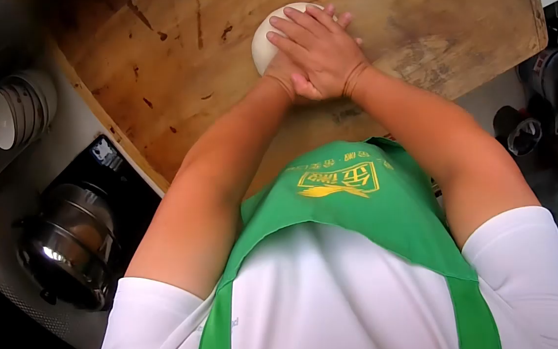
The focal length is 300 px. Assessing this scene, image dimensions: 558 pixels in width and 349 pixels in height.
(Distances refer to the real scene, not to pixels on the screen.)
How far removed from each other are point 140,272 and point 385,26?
519 mm

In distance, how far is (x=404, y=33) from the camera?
0.471 m

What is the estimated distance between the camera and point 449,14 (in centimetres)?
43.6

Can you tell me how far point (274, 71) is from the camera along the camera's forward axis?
45.2cm

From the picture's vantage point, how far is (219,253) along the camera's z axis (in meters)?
0.259

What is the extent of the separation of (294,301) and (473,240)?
15.2 centimetres

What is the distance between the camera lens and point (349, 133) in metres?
0.593

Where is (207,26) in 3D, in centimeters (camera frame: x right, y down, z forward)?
(-12.9, -25.1, 47.0)

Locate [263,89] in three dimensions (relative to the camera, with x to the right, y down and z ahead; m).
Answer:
(-0.023, -0.122, 0.426)

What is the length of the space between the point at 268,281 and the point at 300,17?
1.189 feet

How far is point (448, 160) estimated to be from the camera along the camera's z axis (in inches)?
10.62

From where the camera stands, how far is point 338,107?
567 millimetres

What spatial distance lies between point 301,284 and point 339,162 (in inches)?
8.80

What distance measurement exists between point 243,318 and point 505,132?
1.728 metres

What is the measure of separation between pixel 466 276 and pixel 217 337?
0.599ft

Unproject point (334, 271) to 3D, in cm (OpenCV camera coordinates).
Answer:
(4.0, 7.2, 21.2)

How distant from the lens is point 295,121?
57.8 cm

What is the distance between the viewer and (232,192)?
31.7cm
